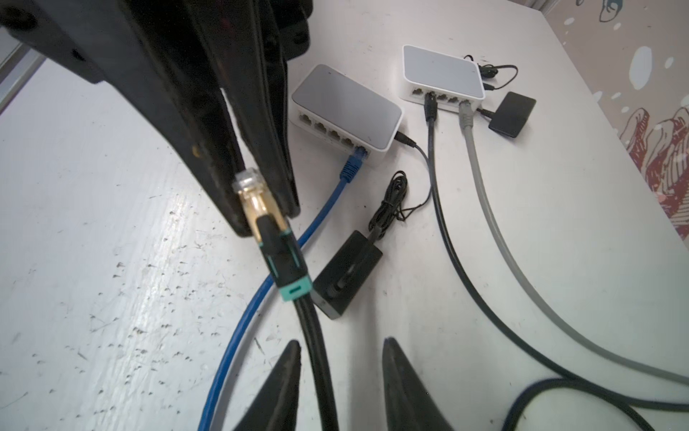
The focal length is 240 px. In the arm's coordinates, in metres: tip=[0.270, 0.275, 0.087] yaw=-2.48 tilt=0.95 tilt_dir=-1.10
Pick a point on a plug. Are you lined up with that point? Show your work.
Plug: at (257, 209)
Spot straight below the gripper: (309, 345)
Gap right in the image ≈ -0.035 m
Gap up in the image ≈ 0.040 m
Image right, in the arm's axes = (cos(yaw), sin(yaw)) = (cos(-2.48), sin(-2.48)) = (-0.789, -0.614)
Image up, in the arm's axes = (-sin(yaw), cos(yaw)) = (0.614, -0.789)
Move = gap right × image right + gap up × image up = -0.035 × (-0.789, -0.614) + 0.040 × (0.614, -0.789) = (0.052, -0.010) m
Goal = tip + move = (0.270, 0.275) + (0.052, -0.010) = (0.322, 0.265) m
Distance to move = √(0.052² + (-0.010)²) = 0.053 m
Lined up (within 0.02 m)? 0.053 ≥ 0.02, so no
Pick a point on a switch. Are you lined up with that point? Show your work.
Switch: at (347, 108)
Spot straight below the gripper: (309, 345)
Gap right in the image ≈ 0.021 m
Gap up in the image ≈ 0.189 m
Image right, in the arm's axes = (cos(yaw), sin(yaw)) = (cos(-2.48), sin(-2.48)) = (-0.789, -0.614)
Image up, in the arm's axes = (-sin(yaw), cos(yaw)) = (0.614, -0.789)
Move = gap right × image right + gap up × image up = 0.021 × (-0.789, -0.614) + 0.189 × (0.614, -0.789) = (0.099, -0.162) m
Goal = tip + move = (0.270, 0.275) + (0.099, -0.162) = (0.369, 0.113) m
Distance to move = √(0.099² + (-0.162)²) = 0.190 m
Lined up (within 0.02 m)? 0.190 ≥ 0.02, so no
